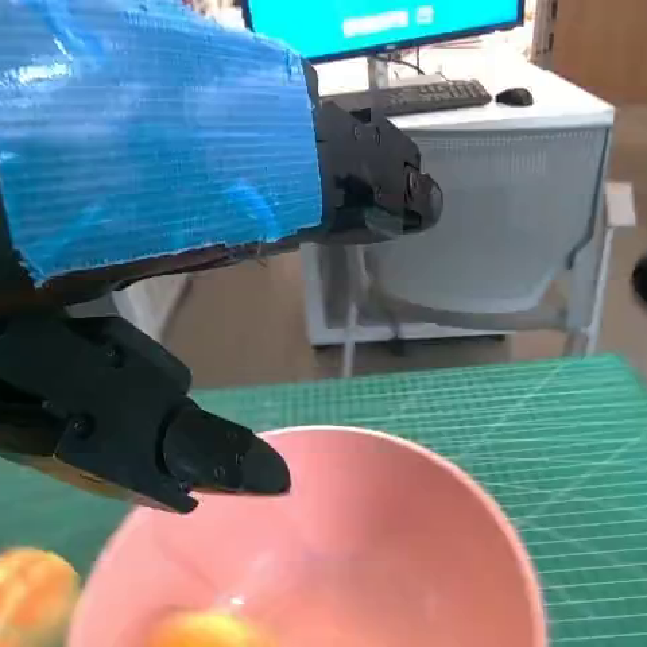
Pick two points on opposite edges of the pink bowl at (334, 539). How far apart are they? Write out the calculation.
Physical size ~ 19.1 cm
Edges: (112, 536), (519, 536)
Size in the image = 519 - 112 = 407 px
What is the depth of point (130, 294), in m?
1.636
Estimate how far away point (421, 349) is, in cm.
159.1
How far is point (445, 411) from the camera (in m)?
0.448
